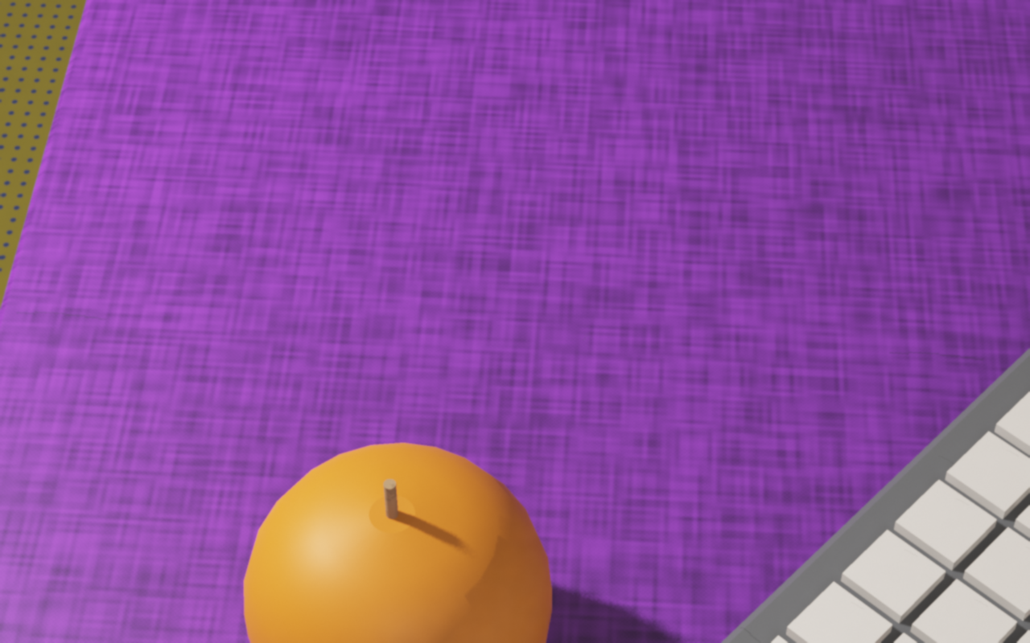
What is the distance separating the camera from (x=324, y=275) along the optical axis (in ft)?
1.872

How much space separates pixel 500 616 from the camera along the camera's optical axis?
1.472 ft

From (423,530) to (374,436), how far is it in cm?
9.2

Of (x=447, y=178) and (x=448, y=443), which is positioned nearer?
(x=448, y=443)

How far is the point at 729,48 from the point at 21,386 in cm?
21.6

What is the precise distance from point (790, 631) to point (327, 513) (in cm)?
10.5

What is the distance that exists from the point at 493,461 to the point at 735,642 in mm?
80

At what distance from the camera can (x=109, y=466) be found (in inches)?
20.93

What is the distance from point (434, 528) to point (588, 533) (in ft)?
0.257

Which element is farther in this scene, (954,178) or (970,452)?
(954,178)

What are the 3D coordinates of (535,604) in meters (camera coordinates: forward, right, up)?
(0.457, 0.004, -0.058)

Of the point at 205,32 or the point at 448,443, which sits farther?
the point at 205,32

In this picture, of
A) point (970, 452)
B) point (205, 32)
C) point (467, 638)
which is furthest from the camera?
point (205, 32)

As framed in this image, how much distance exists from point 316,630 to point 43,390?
0.443 ft

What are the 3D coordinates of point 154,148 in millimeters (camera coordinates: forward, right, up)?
(600, -96, 46)

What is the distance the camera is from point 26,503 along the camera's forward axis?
525 millimetres

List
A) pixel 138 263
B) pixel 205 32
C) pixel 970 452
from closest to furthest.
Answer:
pixel 970 452 < pixel 138 263 < pixel 205 32

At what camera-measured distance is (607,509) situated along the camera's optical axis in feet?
1.715

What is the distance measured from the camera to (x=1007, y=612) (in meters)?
0.488

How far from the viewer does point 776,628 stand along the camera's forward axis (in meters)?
0.485

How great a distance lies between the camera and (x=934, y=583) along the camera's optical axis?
0.490 m

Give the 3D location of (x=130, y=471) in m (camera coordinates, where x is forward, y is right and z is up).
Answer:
(0.531, -0.091, -0.035)

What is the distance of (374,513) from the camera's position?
0.450 m
